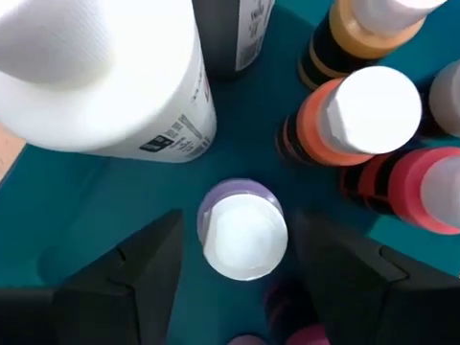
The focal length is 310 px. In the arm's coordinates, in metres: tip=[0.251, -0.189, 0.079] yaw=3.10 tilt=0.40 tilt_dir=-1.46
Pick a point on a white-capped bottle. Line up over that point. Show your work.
White-capped bottle: at (243, 233)
Where the gripper would land: (246, 225)
Gap right in the picture ~ -0.001 m
Gap up in the picture ~ 0.000 m
Picture right, in the arm's axes = (cos(yaw), sin(yaw)) = (cos(3.10), sin(3.10)) = (-0.999, 0.042)
Picture up, in the arm's axes = (-sin(yaw), cos(yaw)) = (-0.042, -0.999)
Move = gap right * picture right + gap up * picture up = -0.001 * (-0.999, 0.042) + 0.000 * (-0.042, -0.999) = (0.001, 0.000) m
Goal = tip + move = (0.251, -0.189) + (0.001, 0.000) = (0.252, -0.189) m
Length of the move = sqrt(0.001**2 + 0.000**2) = 0.001 m
Lined up already (within 0.02 m)? 0.001 < 0.02, so yes
